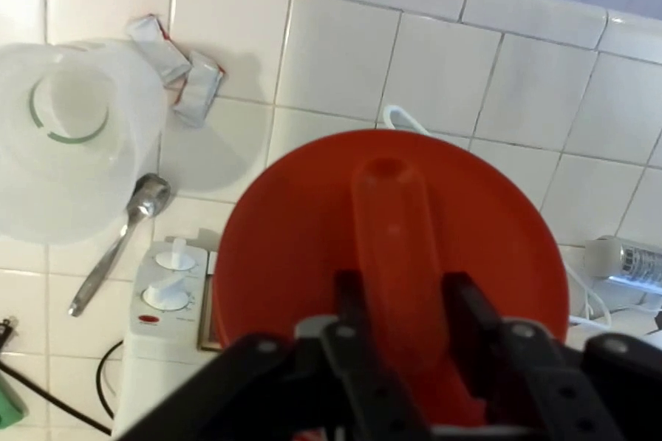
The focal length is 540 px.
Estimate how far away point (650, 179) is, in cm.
64.6
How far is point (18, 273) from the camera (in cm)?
60.8
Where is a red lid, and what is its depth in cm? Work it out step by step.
Position in the image: (383, 204)
Opposite edges: (236, 206), (565, 330)
Apparent span = sqrt((565 - 236)**2 + (330 - 206)**2) = 352 px
Physical span ~ 11.4 cm
Distance from the camera = focal length * physical span / apparent span = 540 * 11.4 / 352 = 17.5 cm
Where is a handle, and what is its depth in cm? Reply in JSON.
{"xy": [103, 267], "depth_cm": 61.1}
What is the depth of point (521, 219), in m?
0.19
